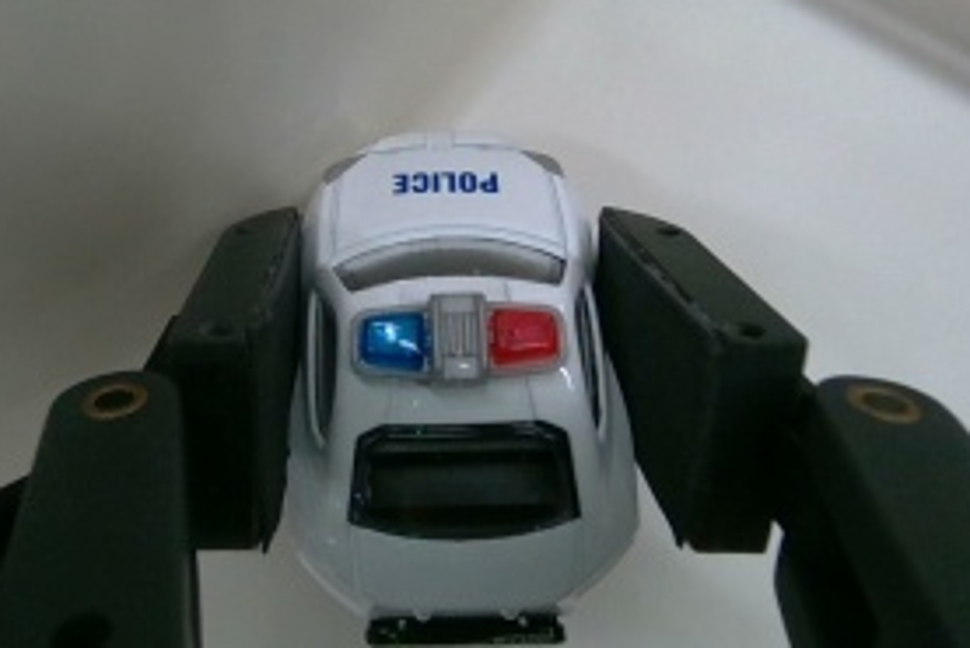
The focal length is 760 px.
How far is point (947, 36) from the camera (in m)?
0.134
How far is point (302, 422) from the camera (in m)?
0.090
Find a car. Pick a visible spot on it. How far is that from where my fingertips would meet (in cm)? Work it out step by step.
Where the fingertips would meet: pixel (444, 271), depth: about 11.2 cm
Car: pixel (460, 464), depth: about 8.3 cm
Forward = object depth - fingertip depth = 8.3 - 11.2 = -2.9 cm
Right of the fingertips: about 0.0 cm
Down from the fingertips: about 1.9 cm
Distance = sqrt(forward^2 + right^2 + down^2) = sqrt((-2.9)^2 + 0.0^2 + 1.9^2) = 3.5 cm
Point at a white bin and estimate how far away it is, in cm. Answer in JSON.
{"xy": [775, 8], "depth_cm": 14.1}
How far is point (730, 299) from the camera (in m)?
0.077
